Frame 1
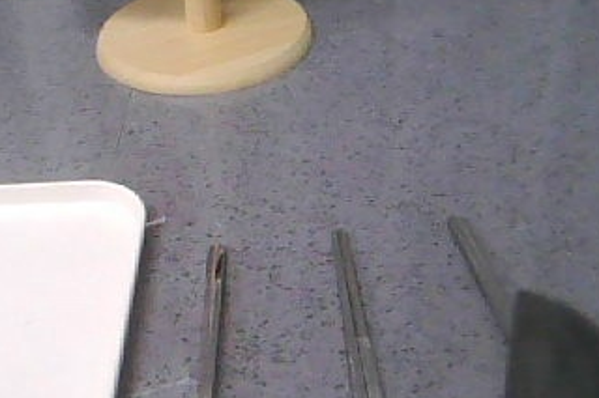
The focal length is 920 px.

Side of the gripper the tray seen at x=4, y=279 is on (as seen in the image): left
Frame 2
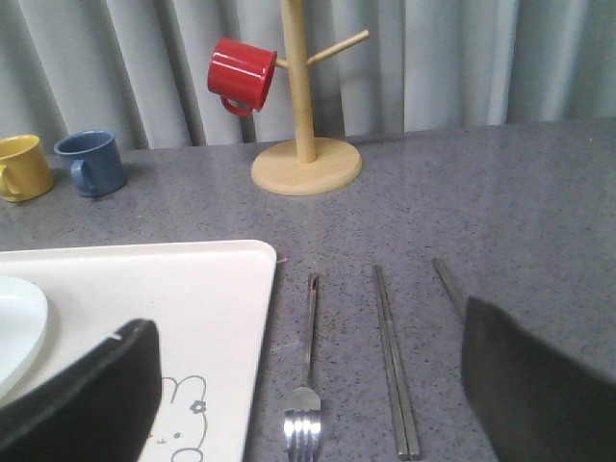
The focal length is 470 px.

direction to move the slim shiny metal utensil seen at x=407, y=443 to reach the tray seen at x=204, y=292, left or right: left
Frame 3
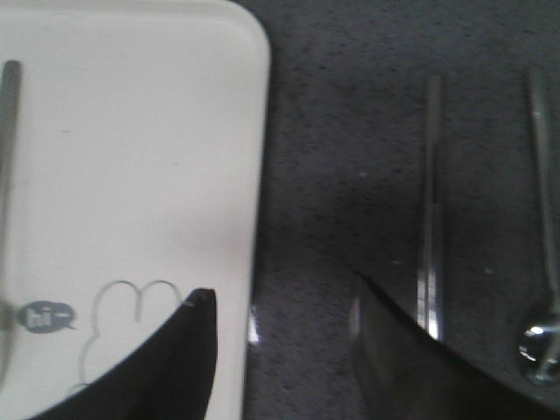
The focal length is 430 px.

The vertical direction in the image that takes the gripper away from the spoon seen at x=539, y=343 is up.
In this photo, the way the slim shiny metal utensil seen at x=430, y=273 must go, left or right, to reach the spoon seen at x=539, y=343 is right.
